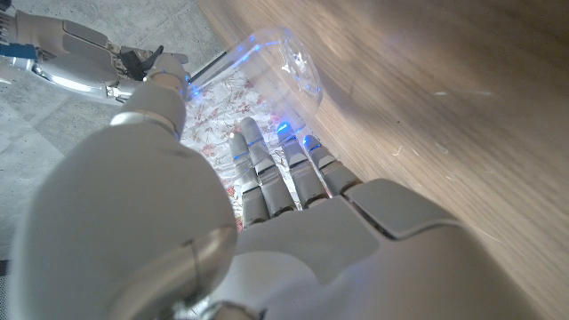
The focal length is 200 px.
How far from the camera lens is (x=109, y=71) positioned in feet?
0.85

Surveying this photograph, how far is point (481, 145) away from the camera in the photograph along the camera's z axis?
0.10m

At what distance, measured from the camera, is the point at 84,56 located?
0.822ft

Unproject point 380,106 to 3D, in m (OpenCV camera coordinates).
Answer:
(0.073, -0.039, 0.146)

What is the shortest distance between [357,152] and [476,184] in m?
0.12

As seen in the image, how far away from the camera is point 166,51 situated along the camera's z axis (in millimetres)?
768

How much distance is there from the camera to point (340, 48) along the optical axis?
0.478 ft

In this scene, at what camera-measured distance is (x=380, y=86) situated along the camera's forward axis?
0.437ft

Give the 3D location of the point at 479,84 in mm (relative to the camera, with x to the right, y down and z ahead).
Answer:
(81, -30, 81)

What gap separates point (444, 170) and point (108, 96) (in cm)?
35.3

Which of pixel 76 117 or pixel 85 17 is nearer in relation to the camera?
pixel 85 17

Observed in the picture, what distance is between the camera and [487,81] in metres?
0.08

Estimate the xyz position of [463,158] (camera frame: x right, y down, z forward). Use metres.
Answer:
(0.100, -0.003, 0.109)

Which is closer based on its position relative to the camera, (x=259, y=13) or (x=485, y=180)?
(x=485, y=180)

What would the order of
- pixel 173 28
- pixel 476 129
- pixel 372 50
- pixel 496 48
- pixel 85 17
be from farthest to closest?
pixel 173 28 > pixel 85 17 > pixel 372 50 > pixel 476 129 > pixel 496 48

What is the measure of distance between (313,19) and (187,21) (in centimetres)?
79.3

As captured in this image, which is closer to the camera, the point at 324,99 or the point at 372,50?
the point at 372,50

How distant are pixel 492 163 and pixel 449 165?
0.03 meters

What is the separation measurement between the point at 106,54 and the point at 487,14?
1.239 feet

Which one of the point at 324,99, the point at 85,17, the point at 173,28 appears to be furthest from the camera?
the point at 173,28

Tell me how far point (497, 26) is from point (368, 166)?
0.568 ft

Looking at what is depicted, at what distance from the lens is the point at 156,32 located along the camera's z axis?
2.333ft

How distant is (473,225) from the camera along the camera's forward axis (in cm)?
13.4
